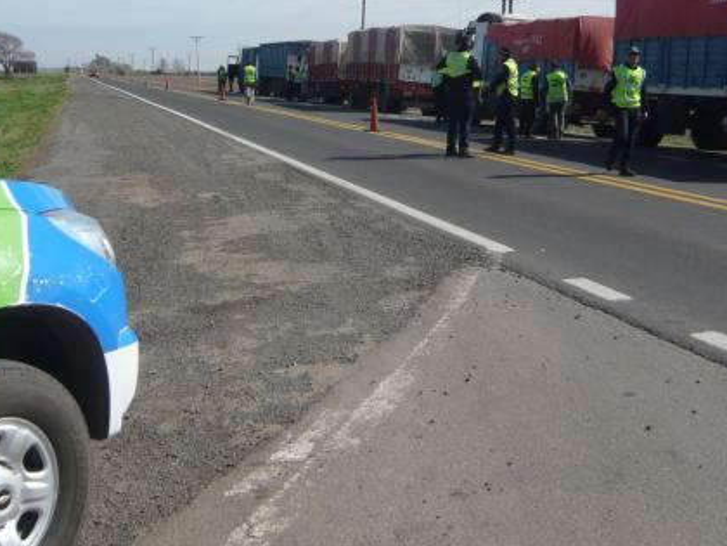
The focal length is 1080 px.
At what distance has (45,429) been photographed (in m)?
3.13

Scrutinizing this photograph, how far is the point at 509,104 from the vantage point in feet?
62.2

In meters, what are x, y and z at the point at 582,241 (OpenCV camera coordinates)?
(1.91, -0.27, 9.35)

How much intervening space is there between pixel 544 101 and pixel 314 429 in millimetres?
22792

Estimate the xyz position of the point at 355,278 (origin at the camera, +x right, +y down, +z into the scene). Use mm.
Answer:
(-54, 37, 7766)

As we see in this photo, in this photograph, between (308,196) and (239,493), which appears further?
(308,196)

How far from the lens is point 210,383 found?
5.29m

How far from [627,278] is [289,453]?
4.11 metres

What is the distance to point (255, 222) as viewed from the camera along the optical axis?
1033 centimetres

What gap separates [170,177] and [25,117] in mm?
21721

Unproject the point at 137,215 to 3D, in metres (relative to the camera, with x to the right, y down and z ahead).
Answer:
(-2.23, -0.57, 10.81)

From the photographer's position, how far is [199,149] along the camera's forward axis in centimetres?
1863

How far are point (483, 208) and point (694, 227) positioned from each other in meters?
2.30

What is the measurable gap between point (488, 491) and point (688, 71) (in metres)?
18.2

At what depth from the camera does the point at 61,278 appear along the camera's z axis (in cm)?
322

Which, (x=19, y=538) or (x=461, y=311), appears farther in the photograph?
(x=461, y=311)

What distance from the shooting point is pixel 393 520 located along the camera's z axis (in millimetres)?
3695

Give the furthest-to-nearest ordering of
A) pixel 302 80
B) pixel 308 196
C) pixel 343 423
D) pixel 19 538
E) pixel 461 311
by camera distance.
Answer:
pixel 302 80 > pixel 308 196 > pixel 461 311 > pixel 343 423 > pixel 19 538

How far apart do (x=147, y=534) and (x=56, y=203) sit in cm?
113

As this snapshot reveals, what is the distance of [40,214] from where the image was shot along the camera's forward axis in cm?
335

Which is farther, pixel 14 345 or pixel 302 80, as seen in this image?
pixel 302 80

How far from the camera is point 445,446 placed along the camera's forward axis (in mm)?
4384

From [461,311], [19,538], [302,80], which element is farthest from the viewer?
[302,80]
